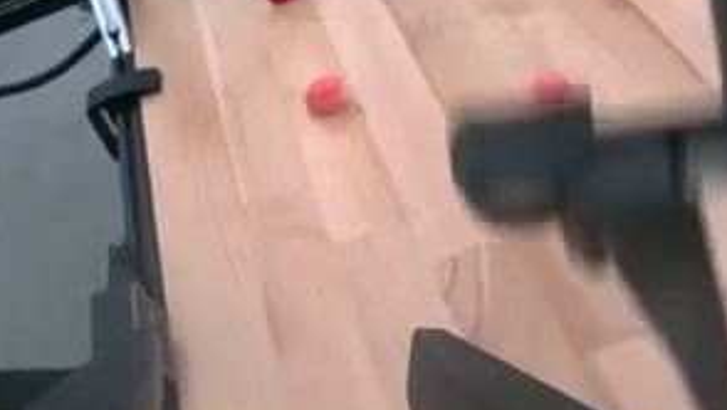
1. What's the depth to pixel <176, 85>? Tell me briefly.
Estimated at 60.4 centimeters.
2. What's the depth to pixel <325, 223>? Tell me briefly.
Estimated at 48.3 centimeters.
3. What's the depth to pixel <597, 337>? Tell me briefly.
Estimated at 40.4 centimeters.
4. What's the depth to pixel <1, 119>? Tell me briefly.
Estimated at 198.4 centimeters.
